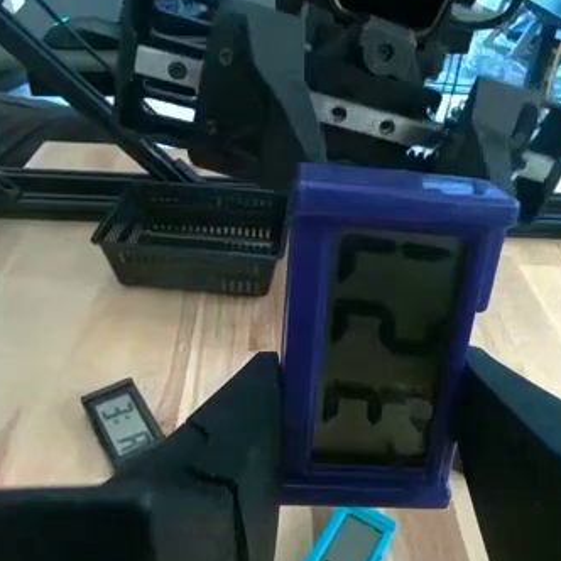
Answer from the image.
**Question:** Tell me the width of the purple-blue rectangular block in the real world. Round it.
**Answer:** 3 centimetres.

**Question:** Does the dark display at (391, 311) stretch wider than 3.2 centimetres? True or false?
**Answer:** False.

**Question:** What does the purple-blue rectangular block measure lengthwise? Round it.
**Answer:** 6 centimetres.

